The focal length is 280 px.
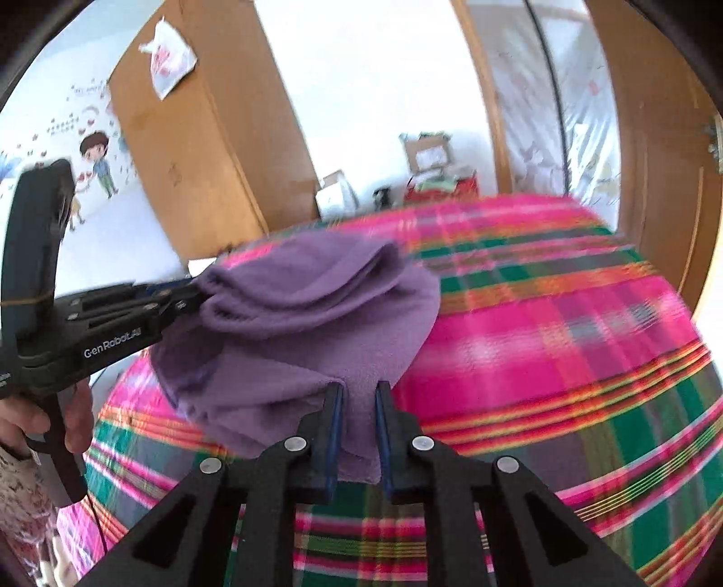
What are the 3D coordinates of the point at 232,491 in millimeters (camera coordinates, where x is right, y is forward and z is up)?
(-35, 60, -48)

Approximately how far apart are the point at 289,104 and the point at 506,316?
1546 millimetres

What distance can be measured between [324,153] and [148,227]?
1.136 meters

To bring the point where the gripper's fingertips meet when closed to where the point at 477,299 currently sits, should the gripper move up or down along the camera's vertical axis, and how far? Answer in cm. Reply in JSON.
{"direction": "up", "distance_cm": 5.3}

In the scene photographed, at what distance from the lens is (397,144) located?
1163mm

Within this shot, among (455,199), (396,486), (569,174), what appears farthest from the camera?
(569,174)

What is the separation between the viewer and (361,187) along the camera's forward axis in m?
1.391

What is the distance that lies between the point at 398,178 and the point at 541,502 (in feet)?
4.783

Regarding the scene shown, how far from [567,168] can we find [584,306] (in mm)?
1549

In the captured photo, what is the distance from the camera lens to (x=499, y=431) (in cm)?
14.4

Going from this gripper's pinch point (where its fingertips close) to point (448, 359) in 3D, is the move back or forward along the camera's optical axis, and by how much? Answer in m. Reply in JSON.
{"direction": "forward", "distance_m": 0.071}

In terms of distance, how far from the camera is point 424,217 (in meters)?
0.422

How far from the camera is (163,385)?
0.164m

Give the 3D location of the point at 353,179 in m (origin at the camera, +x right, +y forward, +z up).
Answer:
(-0.030, 1.376, 0.748)

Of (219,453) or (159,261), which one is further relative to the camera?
(159,261)

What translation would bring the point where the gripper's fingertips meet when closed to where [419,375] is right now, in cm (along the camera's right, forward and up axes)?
(4.3, 6.9, -0.6)

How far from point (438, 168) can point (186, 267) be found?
1.539 meters

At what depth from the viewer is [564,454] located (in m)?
0.116

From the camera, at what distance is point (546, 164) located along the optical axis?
1112 mm

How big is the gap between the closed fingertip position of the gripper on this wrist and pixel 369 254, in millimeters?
93

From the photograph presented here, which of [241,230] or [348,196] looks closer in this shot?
[241,230]

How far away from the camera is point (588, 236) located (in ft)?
0.867

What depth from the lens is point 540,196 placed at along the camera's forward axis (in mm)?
397

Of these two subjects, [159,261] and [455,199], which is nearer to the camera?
[455,199]

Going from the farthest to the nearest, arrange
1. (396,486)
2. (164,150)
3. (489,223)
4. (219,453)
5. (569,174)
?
(569,174)
(164,150)
(489,223)
(219,453)
(396,486)

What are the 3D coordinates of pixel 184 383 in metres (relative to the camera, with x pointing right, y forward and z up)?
(-0.122, 0.164, -0.046)

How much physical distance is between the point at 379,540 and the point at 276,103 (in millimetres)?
1575
